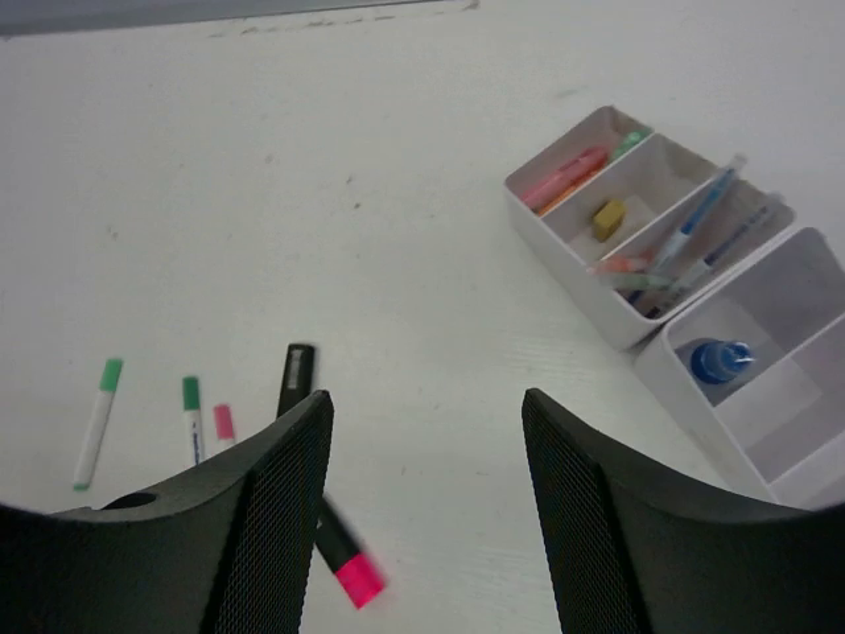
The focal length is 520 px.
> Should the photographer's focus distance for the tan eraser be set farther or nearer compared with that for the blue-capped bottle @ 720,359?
farther
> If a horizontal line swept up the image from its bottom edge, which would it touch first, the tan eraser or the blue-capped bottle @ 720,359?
the blue-capped bottle
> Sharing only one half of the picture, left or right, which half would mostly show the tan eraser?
right
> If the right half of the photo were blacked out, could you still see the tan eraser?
no
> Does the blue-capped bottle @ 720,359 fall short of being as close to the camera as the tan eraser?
no
